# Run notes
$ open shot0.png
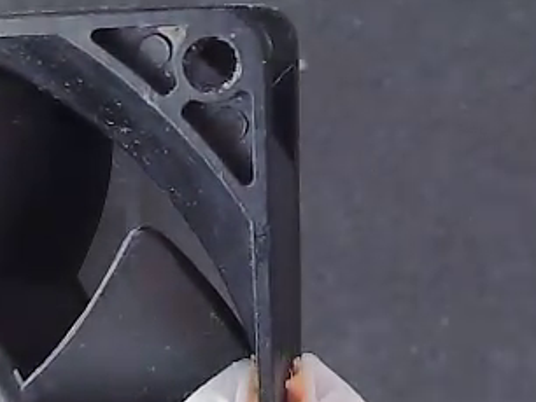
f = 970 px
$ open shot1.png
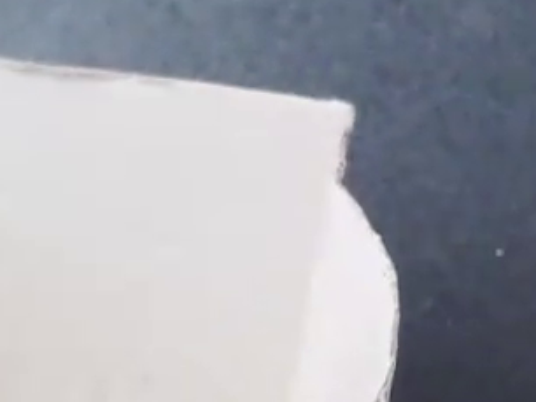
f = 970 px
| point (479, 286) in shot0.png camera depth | 29 cm |
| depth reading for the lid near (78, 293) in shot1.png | 23 cm |
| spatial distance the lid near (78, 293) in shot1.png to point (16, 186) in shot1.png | 3 cm |
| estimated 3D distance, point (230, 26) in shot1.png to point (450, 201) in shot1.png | 11 cm |
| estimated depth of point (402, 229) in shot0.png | 30 cm |
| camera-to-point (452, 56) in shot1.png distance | 34 cm |
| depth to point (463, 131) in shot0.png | 30 cm |
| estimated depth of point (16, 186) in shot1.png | 24 cm |
